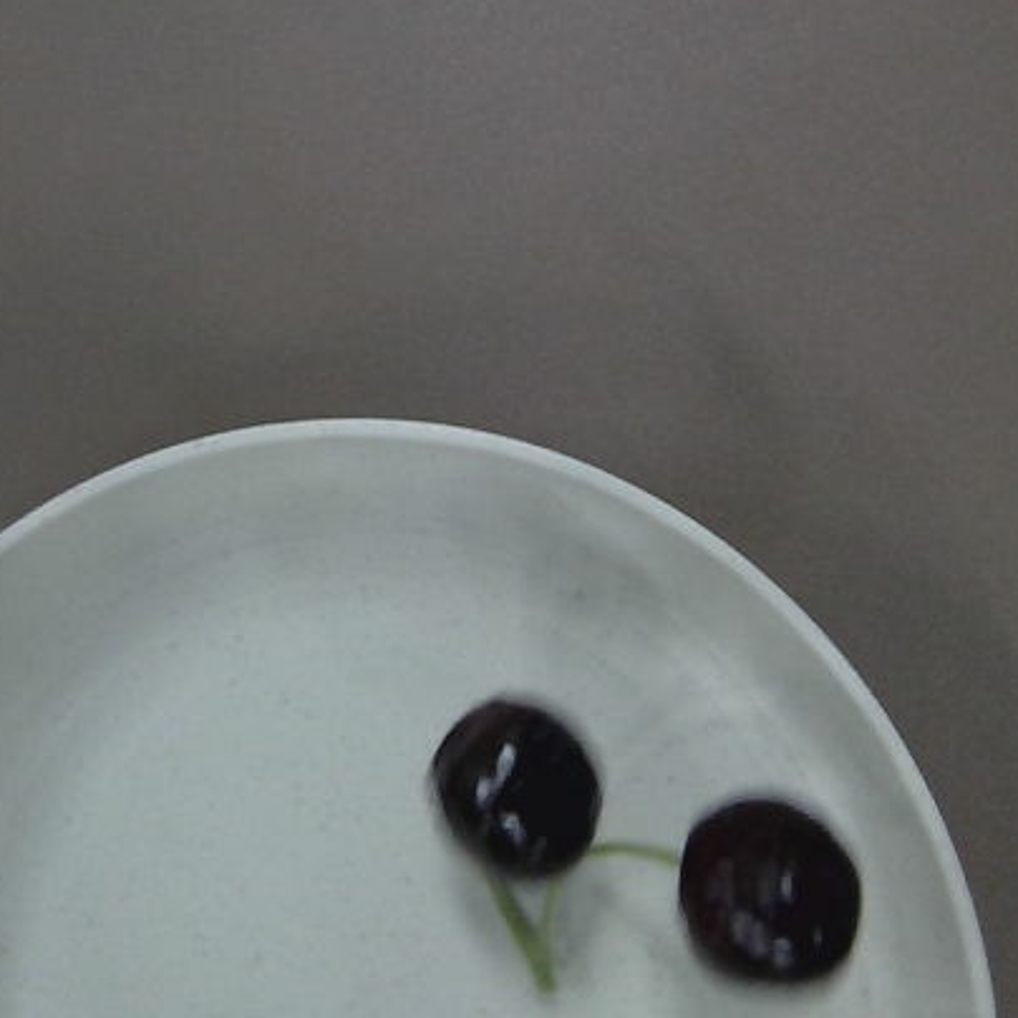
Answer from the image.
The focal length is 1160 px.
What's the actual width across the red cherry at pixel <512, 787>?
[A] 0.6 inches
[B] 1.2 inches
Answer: [B]
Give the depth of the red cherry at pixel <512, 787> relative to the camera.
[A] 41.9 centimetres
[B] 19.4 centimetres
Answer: [B]
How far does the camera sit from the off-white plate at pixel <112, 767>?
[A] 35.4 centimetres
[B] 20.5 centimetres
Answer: [B]
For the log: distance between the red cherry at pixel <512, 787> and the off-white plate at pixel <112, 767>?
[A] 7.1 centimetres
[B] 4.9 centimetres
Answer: [A]
